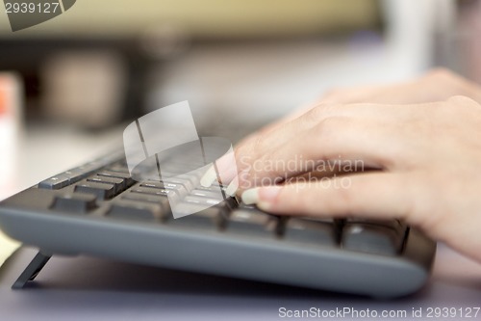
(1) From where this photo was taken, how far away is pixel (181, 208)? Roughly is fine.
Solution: around 31 centimeters
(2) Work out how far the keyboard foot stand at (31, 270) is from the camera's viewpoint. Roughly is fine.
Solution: around 32 centimeters
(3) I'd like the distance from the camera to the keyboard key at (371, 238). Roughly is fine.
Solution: around 30 centimeters
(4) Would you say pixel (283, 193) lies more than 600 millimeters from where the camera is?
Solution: no
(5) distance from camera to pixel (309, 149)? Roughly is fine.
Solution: around 33 centimeters
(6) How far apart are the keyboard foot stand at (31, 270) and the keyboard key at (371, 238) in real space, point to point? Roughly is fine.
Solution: around 12 centimeters
